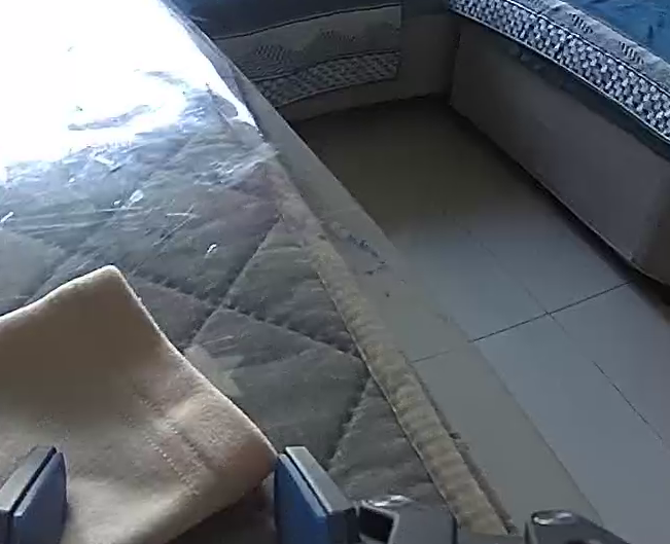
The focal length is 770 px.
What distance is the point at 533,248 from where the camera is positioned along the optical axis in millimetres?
1358

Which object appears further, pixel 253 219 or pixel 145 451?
pixel 253 219

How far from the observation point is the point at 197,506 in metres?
0.158

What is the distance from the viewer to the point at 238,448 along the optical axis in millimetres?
166

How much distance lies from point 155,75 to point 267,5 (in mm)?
1123

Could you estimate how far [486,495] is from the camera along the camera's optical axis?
0.572ft

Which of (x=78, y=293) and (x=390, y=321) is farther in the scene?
(x=390, y=321)

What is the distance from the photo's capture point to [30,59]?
1.110 feet

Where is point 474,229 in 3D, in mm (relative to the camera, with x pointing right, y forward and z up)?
(257, 1385, 76)

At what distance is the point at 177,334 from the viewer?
0.674 ft

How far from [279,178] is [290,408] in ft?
0.342

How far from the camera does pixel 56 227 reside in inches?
9.34

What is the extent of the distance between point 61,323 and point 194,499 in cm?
5.9

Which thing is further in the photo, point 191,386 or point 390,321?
point 390,321

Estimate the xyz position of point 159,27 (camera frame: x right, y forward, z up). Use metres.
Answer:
(-0.086, 0.371, 0.126)

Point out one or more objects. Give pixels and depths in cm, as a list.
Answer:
- tiled floor (632, 395): 110.4 cm

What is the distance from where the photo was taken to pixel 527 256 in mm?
1336

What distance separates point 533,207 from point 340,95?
1.478ft
